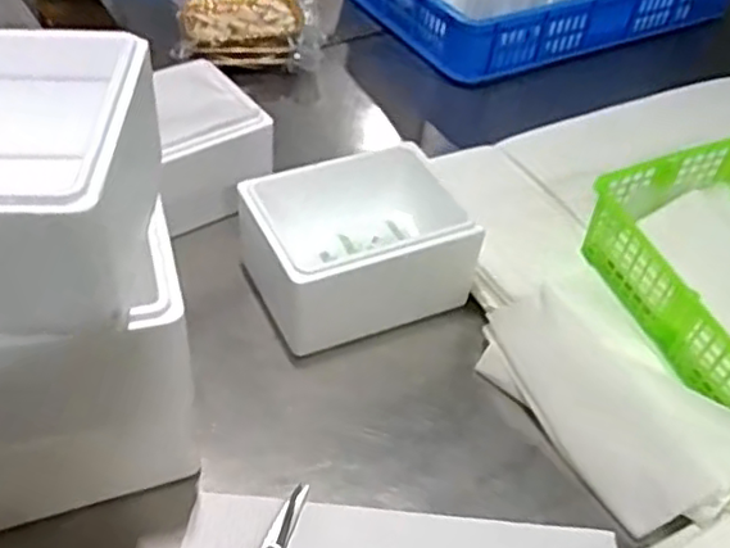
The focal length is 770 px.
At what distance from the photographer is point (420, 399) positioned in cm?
82.5

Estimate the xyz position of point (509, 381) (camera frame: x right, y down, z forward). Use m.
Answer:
(0.154, 0.117, 0.835)

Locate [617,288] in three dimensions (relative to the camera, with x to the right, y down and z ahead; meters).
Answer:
(0.278, 0.019, 0.888)

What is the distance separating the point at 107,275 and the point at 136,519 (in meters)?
0.273

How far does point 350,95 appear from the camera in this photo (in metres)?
1.240

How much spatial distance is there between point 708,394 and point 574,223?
0.878ft

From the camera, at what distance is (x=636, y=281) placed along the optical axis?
2.824 feet

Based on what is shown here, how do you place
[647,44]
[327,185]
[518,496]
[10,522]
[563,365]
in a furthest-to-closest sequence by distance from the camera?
[647,44], [327,185], [563,365], [518,496], [10,522]

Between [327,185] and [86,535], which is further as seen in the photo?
[327,185]

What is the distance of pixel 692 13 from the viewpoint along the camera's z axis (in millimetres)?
1397

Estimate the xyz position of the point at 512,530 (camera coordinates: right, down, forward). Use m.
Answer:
(0.136, 0.238, 0.708)

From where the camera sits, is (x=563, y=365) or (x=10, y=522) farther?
(x=563, y=365)

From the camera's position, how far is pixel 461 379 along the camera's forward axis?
33.82 inches

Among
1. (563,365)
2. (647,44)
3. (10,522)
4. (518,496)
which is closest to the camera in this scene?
(10,522)

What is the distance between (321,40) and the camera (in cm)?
130.1

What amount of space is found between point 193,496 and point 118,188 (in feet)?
1.049

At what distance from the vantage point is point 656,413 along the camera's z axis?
762 millimetres

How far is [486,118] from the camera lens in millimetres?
1356

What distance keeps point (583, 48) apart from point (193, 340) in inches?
33.42

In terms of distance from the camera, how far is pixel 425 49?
51.96 inches

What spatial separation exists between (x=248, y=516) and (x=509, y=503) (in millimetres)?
249

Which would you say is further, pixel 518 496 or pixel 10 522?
pixel 518 496

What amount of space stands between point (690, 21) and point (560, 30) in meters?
0.268
